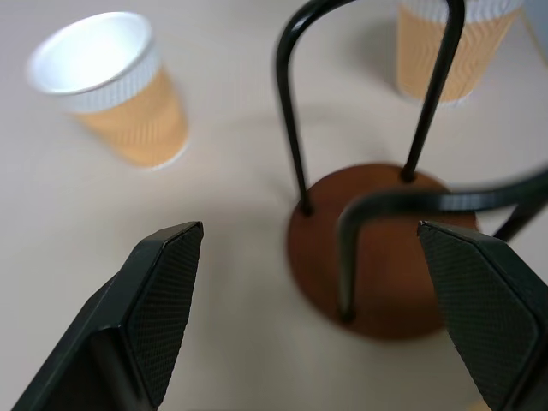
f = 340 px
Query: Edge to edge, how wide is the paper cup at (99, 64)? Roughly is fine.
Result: ~0.07 meters
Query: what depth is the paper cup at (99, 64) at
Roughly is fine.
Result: ~0.23 meters
